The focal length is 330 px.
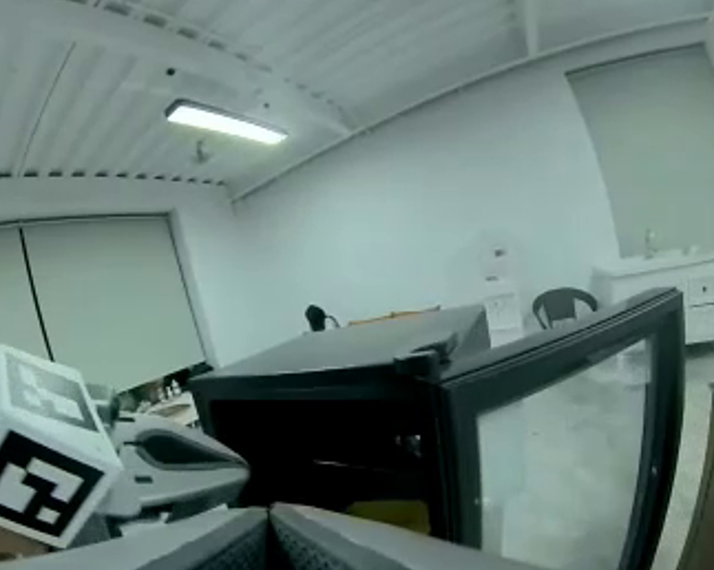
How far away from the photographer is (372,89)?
3315mm

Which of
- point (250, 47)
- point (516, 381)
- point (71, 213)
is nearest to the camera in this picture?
point (516, 381)

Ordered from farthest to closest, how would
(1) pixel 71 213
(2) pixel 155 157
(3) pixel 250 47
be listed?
(2) pixel 155 157, (1) pixel 71 213, (3) pixel 250 47

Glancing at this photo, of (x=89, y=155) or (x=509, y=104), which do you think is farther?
(x=509, y=104)

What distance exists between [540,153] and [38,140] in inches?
171.22

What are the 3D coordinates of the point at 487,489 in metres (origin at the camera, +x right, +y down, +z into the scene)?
(0.120, 0.168, 0.255)

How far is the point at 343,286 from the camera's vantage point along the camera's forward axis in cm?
390.5

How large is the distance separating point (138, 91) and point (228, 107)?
86.9 cm

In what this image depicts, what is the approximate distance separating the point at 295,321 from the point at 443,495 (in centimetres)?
407.7

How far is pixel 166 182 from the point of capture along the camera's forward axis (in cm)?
364.8

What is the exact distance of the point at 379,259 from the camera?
3714 mm

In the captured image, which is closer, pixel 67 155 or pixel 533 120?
pixel 67 155

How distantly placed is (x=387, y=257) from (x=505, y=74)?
218.2 centimetres

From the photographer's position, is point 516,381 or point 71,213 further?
point 71,213

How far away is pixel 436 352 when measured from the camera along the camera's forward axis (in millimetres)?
266

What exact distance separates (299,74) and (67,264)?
2.885 metres

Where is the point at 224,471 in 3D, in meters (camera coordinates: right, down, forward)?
(-0.095, 0.139, 0.209)

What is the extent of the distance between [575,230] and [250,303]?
3.757 m

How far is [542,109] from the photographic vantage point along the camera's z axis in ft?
9.729

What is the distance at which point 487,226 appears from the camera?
127.71 inches

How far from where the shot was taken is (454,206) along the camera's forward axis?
11.036 feet

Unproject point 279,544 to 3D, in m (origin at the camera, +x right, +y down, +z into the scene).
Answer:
(-0.020, 0.078, 0.081)

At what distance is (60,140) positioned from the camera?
210.0 cm
